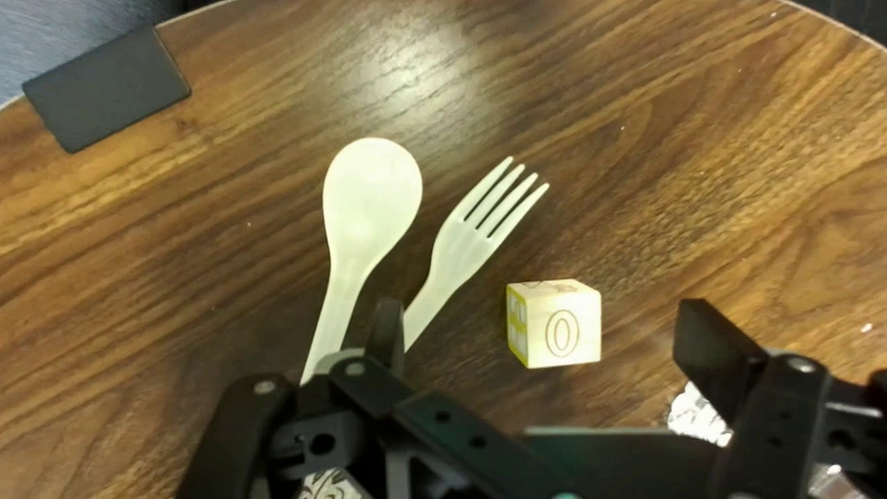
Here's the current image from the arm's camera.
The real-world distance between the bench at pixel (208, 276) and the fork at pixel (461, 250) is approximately 0.102m.
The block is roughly 0.040m across.
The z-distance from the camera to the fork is 0.212m.
